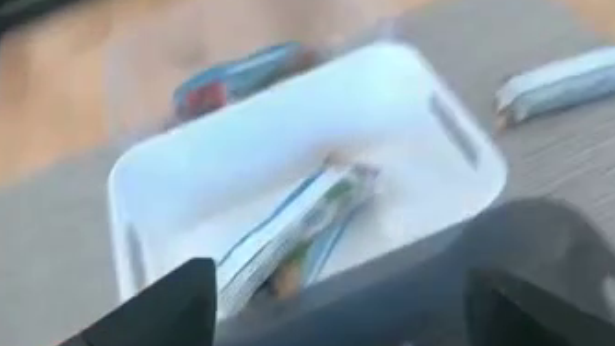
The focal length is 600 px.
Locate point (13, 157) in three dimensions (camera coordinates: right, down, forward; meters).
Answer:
(-0.257, -0.014, 0.514)

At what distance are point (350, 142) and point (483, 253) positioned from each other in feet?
0.473

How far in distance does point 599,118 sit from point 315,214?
0.638 feet

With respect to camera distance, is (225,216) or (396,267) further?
(225,216)

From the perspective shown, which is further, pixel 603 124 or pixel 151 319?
pixel 603 124

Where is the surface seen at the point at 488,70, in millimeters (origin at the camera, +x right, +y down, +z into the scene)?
(130, -73, 443)

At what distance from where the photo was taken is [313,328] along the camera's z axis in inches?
11.59

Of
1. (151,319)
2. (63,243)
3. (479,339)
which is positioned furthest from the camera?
(63,243)

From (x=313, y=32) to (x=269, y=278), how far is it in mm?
261

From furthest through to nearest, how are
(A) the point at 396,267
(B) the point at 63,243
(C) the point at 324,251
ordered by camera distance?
(B) the point at 63,243 → (C) the point at 324,251 → (A) the point at 396,267

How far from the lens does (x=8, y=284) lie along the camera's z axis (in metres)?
0.415

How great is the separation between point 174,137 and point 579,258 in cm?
23.1

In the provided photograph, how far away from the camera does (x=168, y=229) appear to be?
1.274ft

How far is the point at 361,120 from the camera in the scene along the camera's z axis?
40.3 cm

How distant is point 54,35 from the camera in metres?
0.644

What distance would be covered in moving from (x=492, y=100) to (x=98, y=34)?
16.12 inches

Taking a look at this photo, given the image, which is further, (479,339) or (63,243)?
(63,243)

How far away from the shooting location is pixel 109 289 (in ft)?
1.278

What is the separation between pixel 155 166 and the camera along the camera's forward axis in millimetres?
366

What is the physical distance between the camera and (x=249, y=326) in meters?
0.274

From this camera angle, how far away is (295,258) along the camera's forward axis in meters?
0.347

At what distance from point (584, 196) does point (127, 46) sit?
434mm

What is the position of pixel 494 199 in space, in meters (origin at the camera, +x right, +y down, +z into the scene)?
(0.085, 0.013, 0.277)
